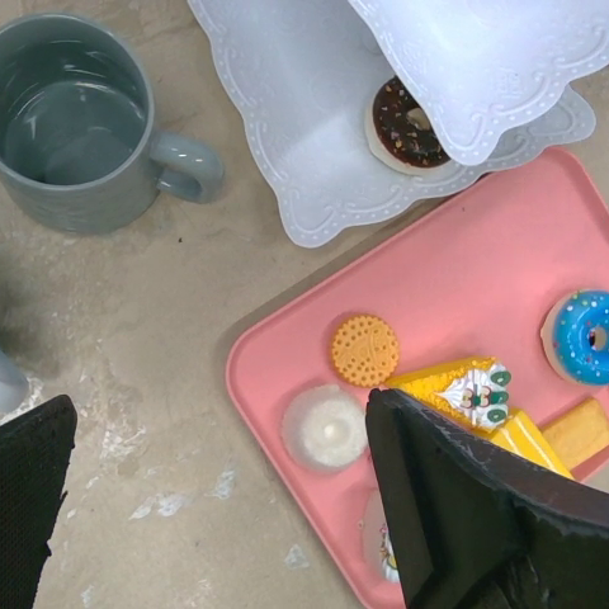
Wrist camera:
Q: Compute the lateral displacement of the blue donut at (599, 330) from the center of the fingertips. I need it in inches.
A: Close to 9.6 inches to the right.
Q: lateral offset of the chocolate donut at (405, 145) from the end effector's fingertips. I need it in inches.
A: About 4.0 inches to the right, I think.
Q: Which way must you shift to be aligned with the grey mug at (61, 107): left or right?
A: Easy: left.
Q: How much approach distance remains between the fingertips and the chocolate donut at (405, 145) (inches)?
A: 9.1 inches from the fingertips.
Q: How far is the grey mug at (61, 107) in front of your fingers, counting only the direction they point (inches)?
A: The grey mug at (61, 107) is 9.3 inches ahead.
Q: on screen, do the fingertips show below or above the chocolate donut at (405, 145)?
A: The fingertips appear below the chocolate donut at (405, 145) in the image.
